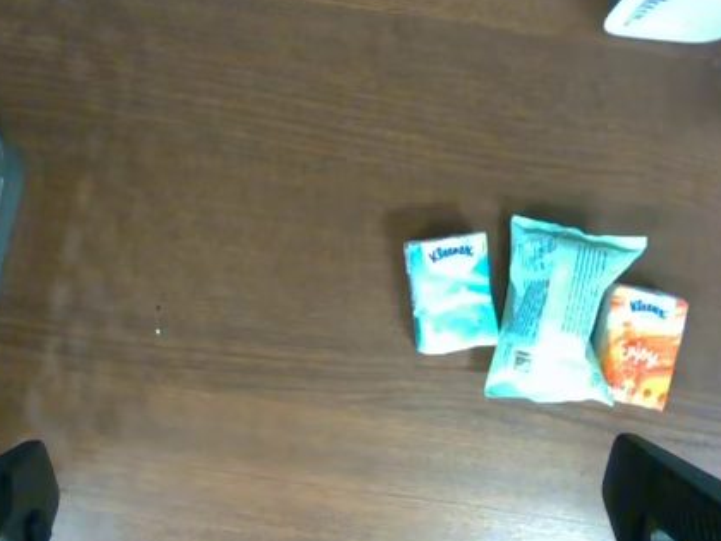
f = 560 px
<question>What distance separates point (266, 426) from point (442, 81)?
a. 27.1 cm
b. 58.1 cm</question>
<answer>a</answer>
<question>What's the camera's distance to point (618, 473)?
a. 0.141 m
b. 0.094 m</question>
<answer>b</answer>
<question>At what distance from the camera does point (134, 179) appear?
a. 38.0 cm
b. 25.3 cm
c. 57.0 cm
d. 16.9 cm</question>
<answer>a</answer>
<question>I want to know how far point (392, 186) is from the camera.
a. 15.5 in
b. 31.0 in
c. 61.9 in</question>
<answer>a</answer>
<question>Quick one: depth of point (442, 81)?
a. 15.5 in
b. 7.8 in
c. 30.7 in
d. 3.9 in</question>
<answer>a</answer>
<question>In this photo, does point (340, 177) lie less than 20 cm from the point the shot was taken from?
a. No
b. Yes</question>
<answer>a</answer>
